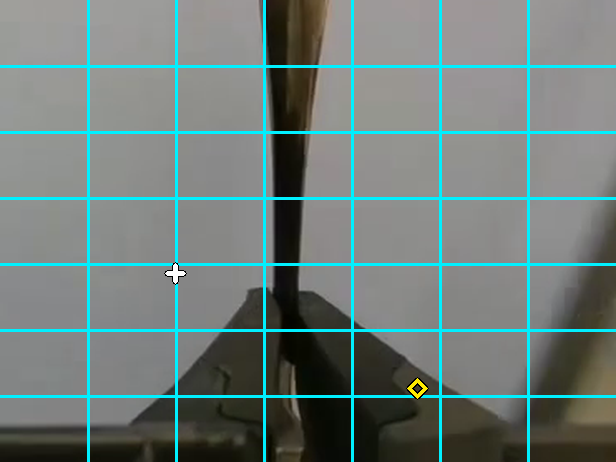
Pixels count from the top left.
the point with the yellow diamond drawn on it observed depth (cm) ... 7
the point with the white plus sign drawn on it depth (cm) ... 14
